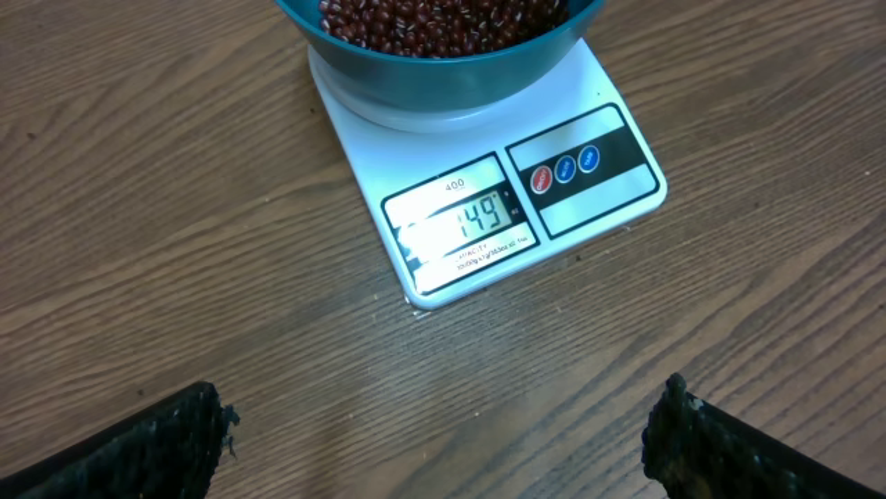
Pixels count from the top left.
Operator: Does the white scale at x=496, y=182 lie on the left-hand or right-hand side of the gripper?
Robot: Right.
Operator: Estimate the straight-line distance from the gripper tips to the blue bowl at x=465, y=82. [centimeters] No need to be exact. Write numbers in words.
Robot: Thirteen centimetres.
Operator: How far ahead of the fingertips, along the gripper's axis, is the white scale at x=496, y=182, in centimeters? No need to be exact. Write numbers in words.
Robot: Sixteen centimetres.
